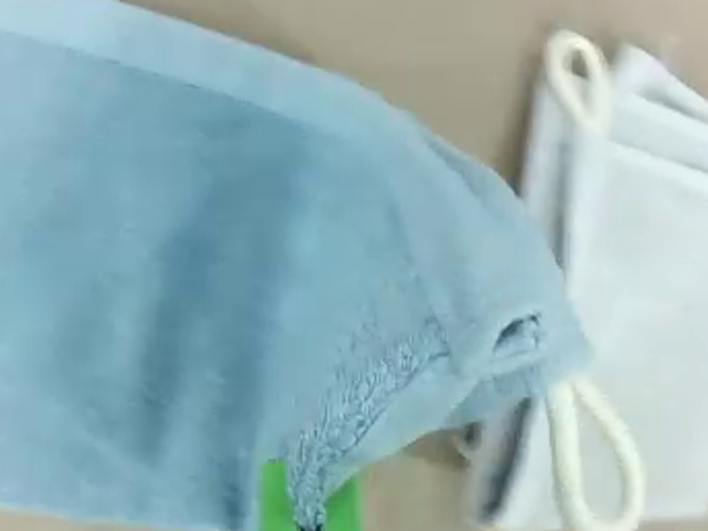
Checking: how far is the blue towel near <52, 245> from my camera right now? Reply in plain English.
Around 0.223 m.
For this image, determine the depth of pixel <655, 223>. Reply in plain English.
Estimated at 0.282 m.
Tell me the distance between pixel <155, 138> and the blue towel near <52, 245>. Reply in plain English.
Estimated: 0.047 m.
